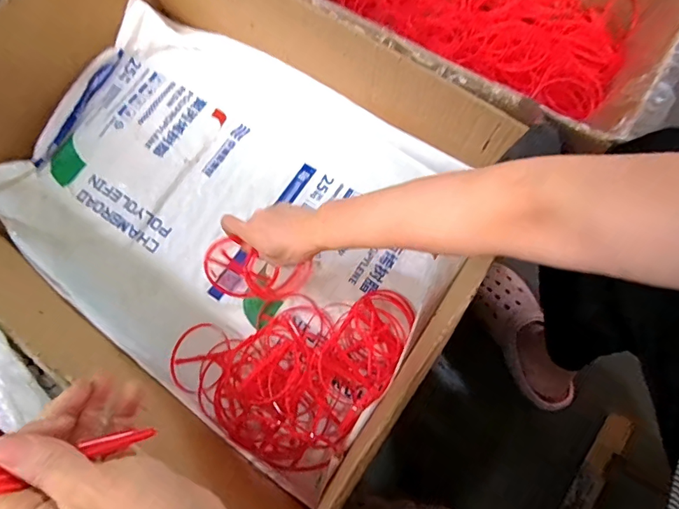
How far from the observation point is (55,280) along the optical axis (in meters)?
0.604

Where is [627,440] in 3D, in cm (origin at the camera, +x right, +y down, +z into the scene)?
(42.3, 27.2, 70.1)

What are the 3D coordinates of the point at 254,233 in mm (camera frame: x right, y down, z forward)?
(-93, -23, 487)

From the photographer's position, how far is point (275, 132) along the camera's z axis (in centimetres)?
67.9

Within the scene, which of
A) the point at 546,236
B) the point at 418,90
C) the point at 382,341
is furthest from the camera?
the point at 382,341

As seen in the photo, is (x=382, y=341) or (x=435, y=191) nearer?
(x=435, y=191)

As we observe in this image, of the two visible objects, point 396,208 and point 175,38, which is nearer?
point 396,208

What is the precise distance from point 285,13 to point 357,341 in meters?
0.427

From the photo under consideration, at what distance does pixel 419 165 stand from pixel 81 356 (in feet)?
1.589

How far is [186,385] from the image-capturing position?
1.914ft

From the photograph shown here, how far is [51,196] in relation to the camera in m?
0.640

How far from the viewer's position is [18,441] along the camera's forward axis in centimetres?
20.9

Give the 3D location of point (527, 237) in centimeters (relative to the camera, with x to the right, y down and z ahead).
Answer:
(14.5, -1.4, 35.6)

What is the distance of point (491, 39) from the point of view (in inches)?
30.24

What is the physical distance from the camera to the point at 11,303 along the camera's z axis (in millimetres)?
473

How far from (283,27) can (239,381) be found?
46.6 cm

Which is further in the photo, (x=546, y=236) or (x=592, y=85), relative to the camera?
(x=592, y=85)

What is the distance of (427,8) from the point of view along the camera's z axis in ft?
2.688

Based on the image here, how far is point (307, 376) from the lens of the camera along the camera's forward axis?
56.6 cm

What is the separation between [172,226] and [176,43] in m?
0.301

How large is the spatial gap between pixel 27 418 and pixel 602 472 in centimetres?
74.5

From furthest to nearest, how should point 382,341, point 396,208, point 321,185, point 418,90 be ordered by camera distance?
point 321,185 > point 382,341 > point 418,90 > point 396,208

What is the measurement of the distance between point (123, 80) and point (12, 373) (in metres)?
0.488
